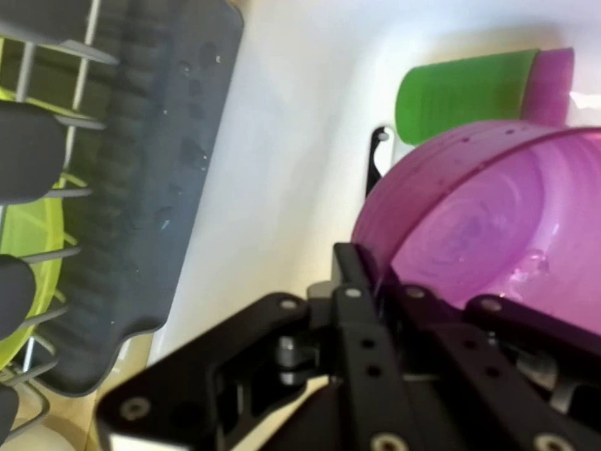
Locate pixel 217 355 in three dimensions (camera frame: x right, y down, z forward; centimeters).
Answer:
(-1.8, 2.8, 9.8)

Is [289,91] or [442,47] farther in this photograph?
[442,47]

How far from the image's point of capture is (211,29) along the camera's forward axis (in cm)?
23.5

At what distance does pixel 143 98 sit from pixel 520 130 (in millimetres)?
195

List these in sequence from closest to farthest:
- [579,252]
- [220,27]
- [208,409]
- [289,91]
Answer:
[208,409], [579,252], [220,27], [289,91]

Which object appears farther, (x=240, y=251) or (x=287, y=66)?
(x=240, y=251)

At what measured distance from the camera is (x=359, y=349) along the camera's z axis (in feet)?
0.314

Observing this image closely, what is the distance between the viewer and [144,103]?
25.3 cm

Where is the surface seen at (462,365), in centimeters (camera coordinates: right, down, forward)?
(3.2, 2.7, 9.2)

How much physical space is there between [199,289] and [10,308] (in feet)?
0.462

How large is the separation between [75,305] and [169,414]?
0.225 metres

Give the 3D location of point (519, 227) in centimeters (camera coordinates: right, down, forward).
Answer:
(9.0, 0.1, 19.6)

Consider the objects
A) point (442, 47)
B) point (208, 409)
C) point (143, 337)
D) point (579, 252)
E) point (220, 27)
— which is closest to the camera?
point (208, 409)

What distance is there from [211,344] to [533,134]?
10.1 centimetres

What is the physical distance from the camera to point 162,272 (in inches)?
9.85

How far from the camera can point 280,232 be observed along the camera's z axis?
1.238ft

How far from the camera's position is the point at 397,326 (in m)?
0.127

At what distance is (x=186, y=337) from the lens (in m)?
0.322

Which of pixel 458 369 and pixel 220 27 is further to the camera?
pixel 220 27

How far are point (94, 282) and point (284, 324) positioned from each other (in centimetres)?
19.9

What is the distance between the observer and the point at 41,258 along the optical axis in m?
0.198

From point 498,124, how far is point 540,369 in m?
0.075

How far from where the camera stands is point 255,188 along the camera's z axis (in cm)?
33.0
